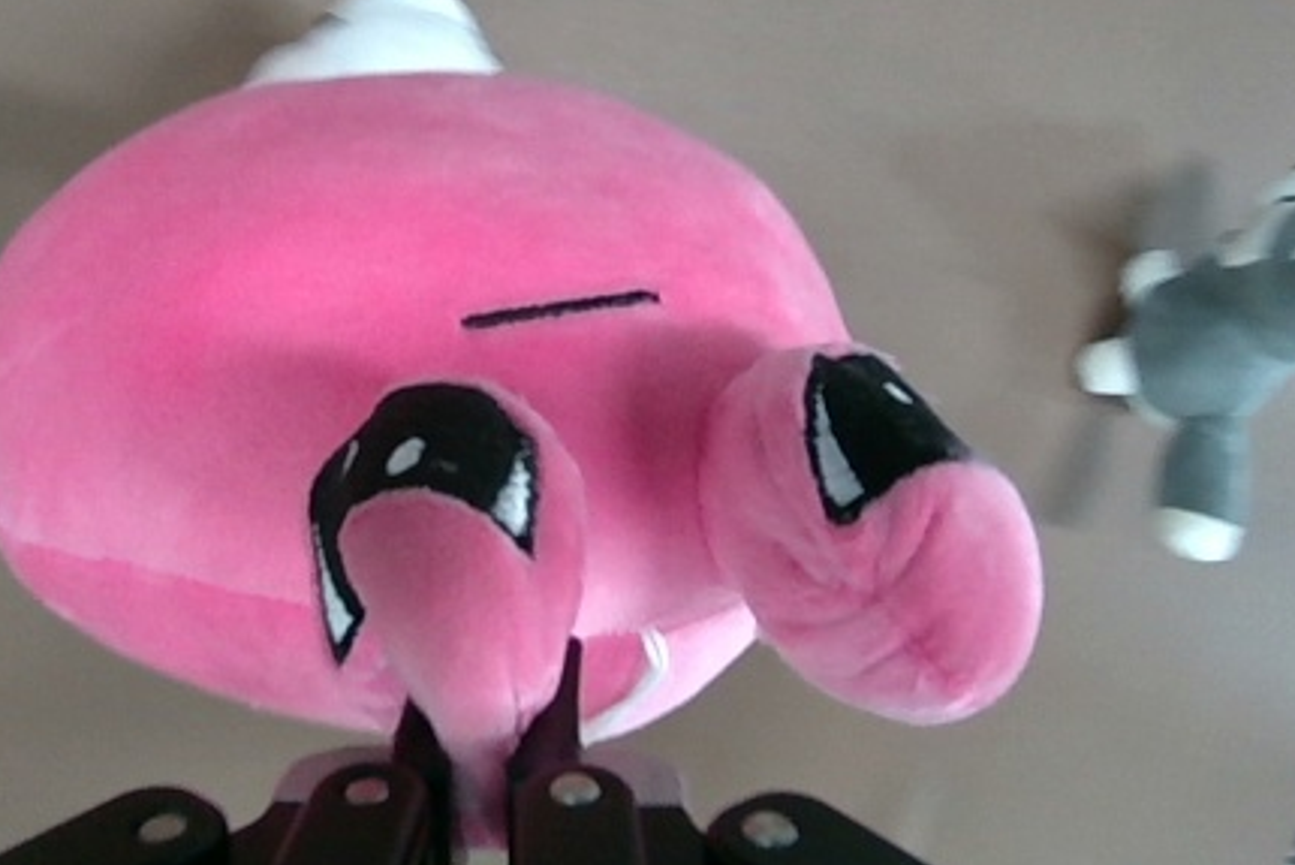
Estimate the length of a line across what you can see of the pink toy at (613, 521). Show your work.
Physical span ≈ 16.5 cm
Edge pixels: (67, 186), (935, 719)
Apparent span = √((935 - 67)² + (719 - 186)²) = 1019 px
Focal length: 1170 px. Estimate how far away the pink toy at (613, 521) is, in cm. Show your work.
Depth = focal length × physical span / apparent span = 1170 × 16.5 / 1019 = 18.9 cm
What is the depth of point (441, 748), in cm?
13.1
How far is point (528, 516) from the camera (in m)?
0.14
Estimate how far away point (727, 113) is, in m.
0.67
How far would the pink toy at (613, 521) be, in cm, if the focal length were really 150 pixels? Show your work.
Depth = focal length × physical span / apparent span = 150 × 16.5 / 1019 = 2.4 cm
